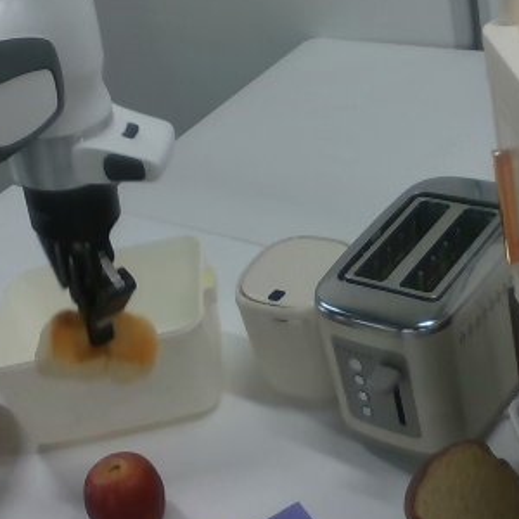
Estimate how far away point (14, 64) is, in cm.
71.1
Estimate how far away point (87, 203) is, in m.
0.839
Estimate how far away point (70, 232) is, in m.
0.848
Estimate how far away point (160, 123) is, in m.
0.845
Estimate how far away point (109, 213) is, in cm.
86.2
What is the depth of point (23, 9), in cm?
72.7
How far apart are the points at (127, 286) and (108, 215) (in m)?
0.061
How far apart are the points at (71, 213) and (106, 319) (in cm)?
13.1
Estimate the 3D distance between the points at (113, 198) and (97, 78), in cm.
10.8
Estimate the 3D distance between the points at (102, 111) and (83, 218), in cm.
9.1
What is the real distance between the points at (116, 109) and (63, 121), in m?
0.066
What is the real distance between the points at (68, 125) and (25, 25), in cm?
9.1
